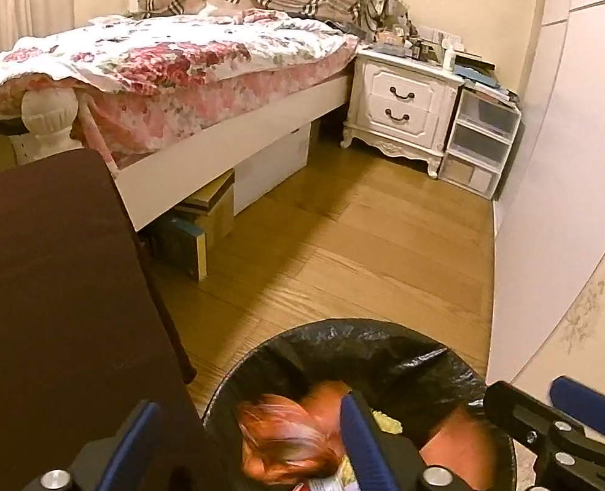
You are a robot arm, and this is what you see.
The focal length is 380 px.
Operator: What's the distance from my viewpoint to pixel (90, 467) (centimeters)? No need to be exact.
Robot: about 6cm
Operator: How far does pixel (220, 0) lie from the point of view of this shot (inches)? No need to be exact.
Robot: about 81in
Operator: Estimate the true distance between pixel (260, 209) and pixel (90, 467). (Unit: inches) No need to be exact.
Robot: about 52in
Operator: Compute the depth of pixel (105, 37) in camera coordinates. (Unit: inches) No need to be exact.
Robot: about 33in
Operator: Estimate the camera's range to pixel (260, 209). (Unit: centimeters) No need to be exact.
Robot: about 138cm
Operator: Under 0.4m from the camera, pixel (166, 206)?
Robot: nope
